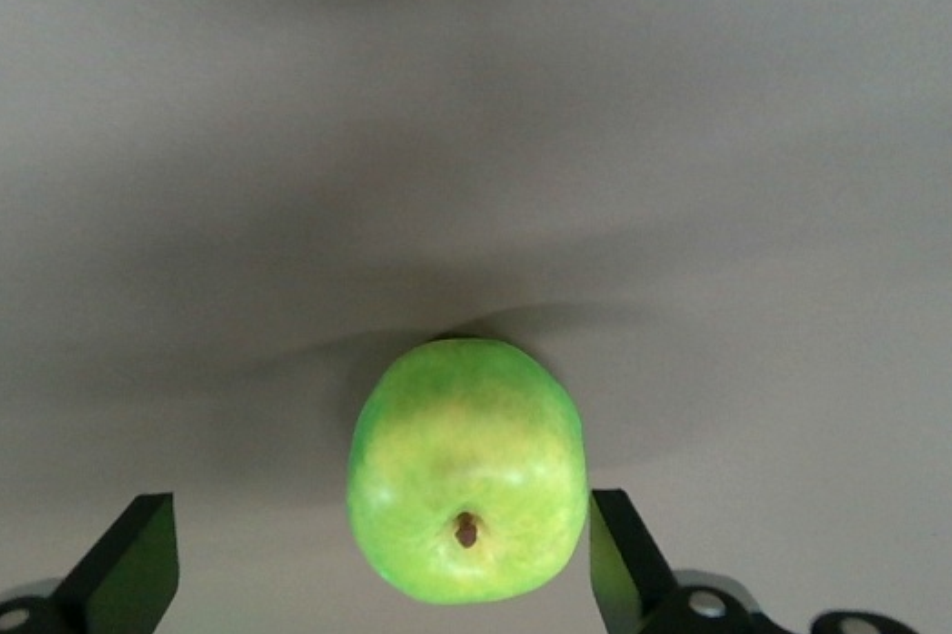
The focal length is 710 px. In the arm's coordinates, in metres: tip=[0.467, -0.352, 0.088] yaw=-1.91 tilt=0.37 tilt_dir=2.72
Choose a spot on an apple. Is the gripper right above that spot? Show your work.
Apple: at (467, 462)
Spot straight below the gripper: (402, 295)
Gap right in the image ≈ 0.022 m
Gap up in the image ≈ -0.019 m
Image right, in the arm's axes = (cos(yaw), sin(yaw)) = (cos(-1.91), sin(-1.91)) = (-0.333, -0.943)
Image up, in the arm's axes = (-sin(yaw), cos(yaw)) = (0.943, -0.333)
Move = gap right * image right + gap up * image up = 0.022 * (-0.333, -0.943) + (-0.019) * (0.943, -0.333) = (-0.025, -0.014) m
Goal = tip + move = (0.467, -0.352) + (-0.025, -0.014) = (0.442, -0.366) m
Distance to move = sqrt((-0.025)^2 + (-0.014)^2) = 0.029 m
Lined up (within 0.02 m)? 0.029 >= 0.02, so no
